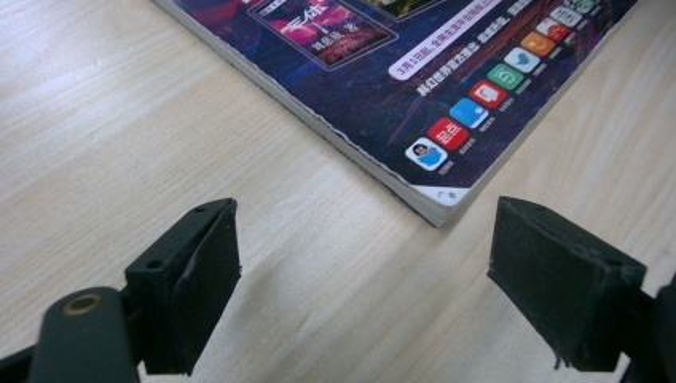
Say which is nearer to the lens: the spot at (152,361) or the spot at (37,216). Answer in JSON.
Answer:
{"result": "spot at (152,361)"}
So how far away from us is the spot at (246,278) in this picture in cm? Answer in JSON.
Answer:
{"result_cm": 11.7}
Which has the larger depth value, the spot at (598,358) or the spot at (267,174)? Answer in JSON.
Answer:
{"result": "spot at (267,174)"}
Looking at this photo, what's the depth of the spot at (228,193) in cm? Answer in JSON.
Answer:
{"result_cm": 13.1}
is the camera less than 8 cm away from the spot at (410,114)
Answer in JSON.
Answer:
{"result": false}
